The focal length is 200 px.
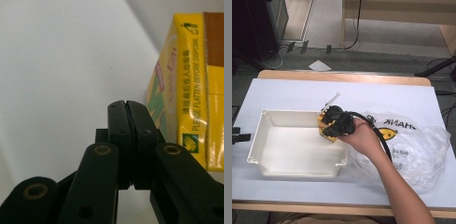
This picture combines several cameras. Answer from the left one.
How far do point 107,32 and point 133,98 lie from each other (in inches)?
2.84

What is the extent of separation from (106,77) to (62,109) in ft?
0.17

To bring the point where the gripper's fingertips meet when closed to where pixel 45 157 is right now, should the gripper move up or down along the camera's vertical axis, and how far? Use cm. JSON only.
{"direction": "down", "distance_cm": 3.1}

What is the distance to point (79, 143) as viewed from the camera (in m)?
0.18

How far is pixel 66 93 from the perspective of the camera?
7.42 inches

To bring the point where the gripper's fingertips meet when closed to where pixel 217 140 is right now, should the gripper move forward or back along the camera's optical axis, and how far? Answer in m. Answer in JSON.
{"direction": "back", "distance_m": 0.035}

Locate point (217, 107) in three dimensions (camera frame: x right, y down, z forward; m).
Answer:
(0.041, -0.002, 0.077)

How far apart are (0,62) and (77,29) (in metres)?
0.08

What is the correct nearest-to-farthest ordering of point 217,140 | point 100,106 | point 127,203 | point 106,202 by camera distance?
point 106,202 < point 217,140 < point 127,203 < point 100,106

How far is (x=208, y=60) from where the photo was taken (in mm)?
79

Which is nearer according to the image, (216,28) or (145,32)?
(216,28)

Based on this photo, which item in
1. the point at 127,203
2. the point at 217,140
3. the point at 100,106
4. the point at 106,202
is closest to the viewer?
the point at 106,202

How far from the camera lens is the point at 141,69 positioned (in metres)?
0.19

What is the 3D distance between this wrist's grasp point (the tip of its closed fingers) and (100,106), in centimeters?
7.6

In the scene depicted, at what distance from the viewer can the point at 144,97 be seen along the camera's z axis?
0.18 metres

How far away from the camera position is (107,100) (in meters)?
0.18

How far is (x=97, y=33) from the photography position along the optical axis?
0.20 m

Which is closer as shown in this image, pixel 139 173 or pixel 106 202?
pixel 106 202

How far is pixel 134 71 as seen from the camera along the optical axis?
0.618 ft

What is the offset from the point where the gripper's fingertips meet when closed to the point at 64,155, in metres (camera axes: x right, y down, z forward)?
(-0.051, 0.029, 0.065)

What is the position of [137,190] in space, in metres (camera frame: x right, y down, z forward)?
(0.021, 0.065, 0.166)

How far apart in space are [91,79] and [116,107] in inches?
3.59

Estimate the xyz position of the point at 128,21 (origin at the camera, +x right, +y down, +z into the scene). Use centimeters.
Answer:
(1.6, -9.0, 20.0)

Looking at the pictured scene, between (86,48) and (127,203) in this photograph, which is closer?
(127,203)

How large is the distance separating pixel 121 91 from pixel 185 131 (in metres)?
0.11

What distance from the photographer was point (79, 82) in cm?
19.0
